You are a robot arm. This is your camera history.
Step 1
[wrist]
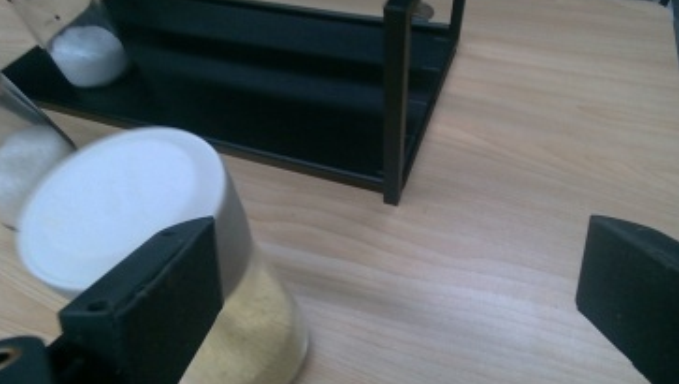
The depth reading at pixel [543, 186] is 26 cm.
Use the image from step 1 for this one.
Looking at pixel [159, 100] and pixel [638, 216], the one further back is pixel [159, 100].
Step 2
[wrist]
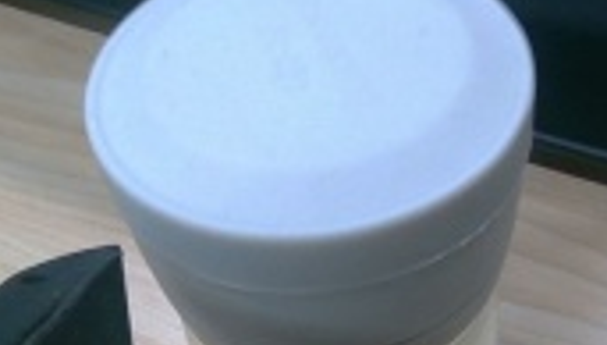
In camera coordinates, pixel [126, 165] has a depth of 10 cm.
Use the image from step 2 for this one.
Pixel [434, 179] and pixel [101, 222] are 19 cm apart.
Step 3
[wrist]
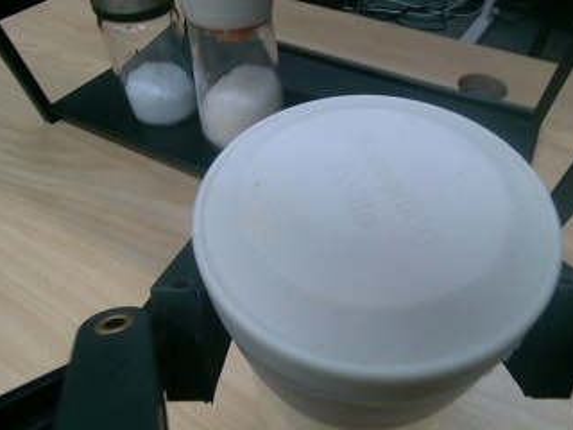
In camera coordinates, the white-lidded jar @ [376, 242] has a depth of 6 cm.
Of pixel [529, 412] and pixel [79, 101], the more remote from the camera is pixel [79, 101].
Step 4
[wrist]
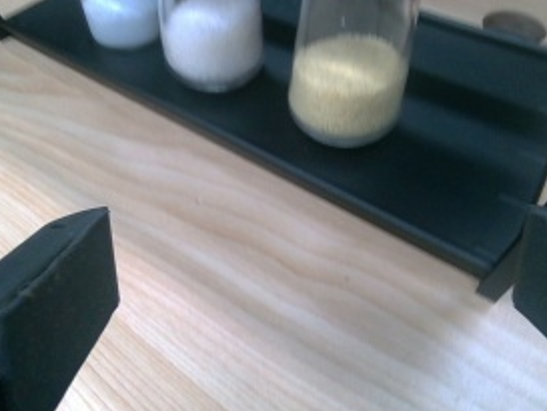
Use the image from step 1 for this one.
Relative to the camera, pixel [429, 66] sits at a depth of 35 cm.
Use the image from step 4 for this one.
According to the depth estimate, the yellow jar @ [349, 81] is 21 cm from the camera.
